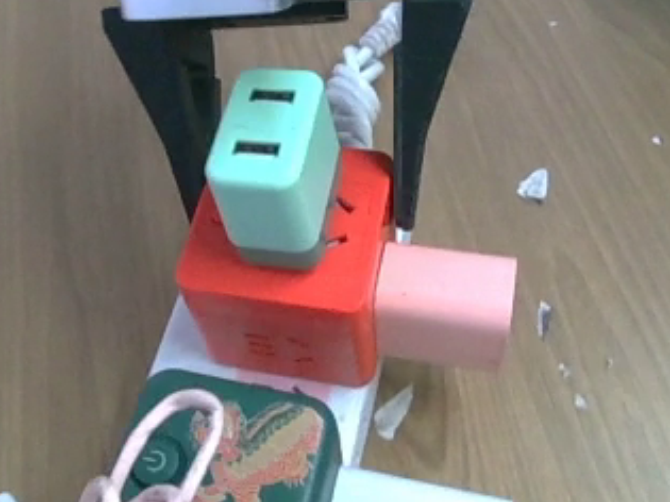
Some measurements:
Point (537, 422) sits deeper in the scene than point (326, 162), by 7.8 cm.
Point (60, 37) sits deeper in the scene than point (269, 456), by 22.2 cm.
Point (45, 3) sits deeper in the scene than point (228, 15), by 24.9 cm.
